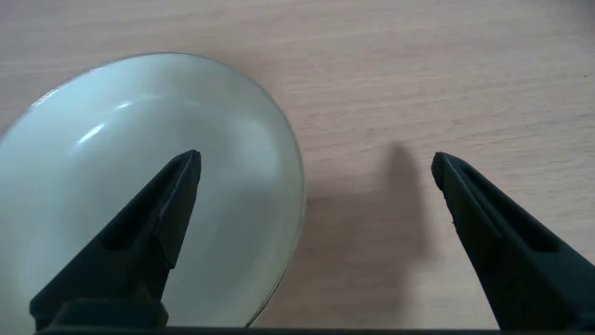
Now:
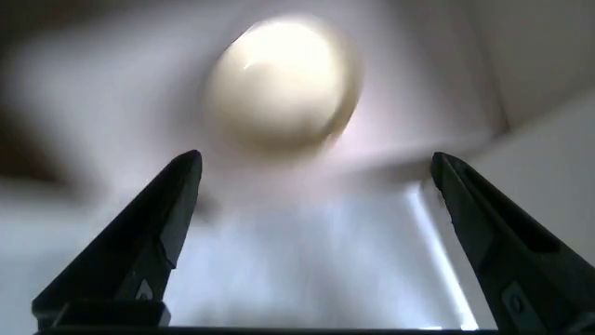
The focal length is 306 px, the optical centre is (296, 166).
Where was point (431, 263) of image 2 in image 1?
out of view
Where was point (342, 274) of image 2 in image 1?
out of view
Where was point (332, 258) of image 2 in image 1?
out of view
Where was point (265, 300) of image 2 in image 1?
out of view
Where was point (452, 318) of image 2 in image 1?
out of view
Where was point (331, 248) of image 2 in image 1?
out of view
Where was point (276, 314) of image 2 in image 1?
out of view
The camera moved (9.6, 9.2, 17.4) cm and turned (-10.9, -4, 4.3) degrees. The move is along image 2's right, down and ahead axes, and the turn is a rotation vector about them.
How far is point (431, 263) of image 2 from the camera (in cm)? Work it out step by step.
In image 1: out of view, so can't triangulate
Depth ≈ 60.9 cm
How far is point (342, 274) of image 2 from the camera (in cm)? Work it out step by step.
In image 1: out of view, so can't triangulate
Depth ≈ 63.7 cm
